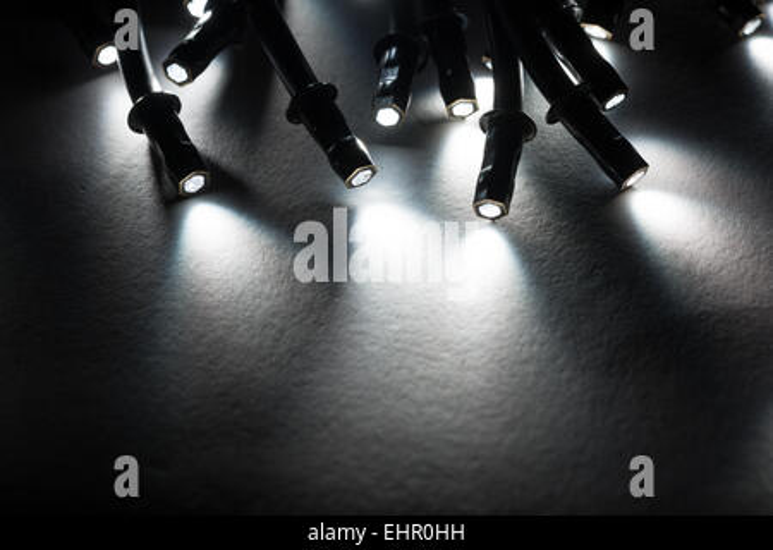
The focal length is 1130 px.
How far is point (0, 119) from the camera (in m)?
0.19
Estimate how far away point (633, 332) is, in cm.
15.8
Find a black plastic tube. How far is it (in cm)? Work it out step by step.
Location: (162, 121)
Edge pixels: (126, 50), (196, 193)
Span in the image = sqrt((196 - 126)^2 + (193 - 50)^2) = 159 px
True span ≈ 2.5 cm
Distance = focal length * true span / span in the image = 1130 * 2.5 / 159 = 17.8 cm
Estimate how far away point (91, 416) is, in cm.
15.5
